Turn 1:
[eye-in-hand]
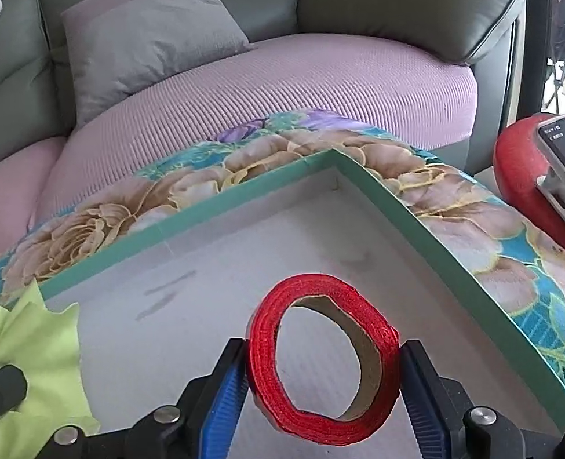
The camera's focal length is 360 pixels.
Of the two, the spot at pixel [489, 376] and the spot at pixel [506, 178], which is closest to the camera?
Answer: the spot at pixel [489, 376]
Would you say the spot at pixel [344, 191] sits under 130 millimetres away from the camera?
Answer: nope
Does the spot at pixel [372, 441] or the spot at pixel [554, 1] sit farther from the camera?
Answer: the spot at pixel [554, 1]
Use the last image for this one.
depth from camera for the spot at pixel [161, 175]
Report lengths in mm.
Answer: 355 millimetres
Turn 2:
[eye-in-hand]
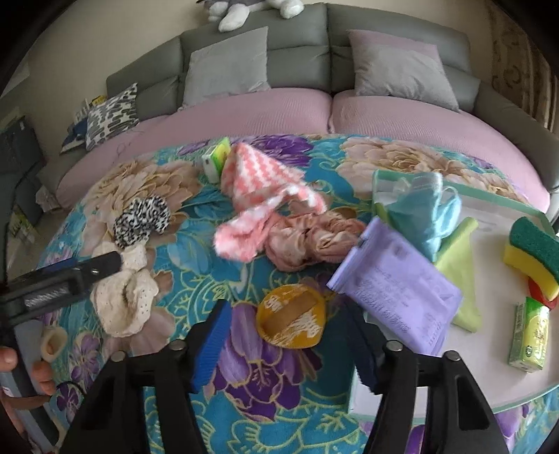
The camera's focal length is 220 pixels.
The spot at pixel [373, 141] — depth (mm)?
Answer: 323 millimetres
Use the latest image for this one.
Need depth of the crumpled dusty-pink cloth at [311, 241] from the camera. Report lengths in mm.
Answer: 167 millimetres
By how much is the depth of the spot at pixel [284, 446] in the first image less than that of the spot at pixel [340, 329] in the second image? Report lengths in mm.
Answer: 23 millimetres
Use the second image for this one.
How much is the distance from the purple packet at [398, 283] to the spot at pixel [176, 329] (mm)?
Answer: 184 millimetres
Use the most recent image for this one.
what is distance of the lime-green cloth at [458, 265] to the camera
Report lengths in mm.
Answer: 153 millimetres
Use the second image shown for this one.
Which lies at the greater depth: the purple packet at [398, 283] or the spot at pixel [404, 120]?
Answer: the spot at pixel [404, 120]
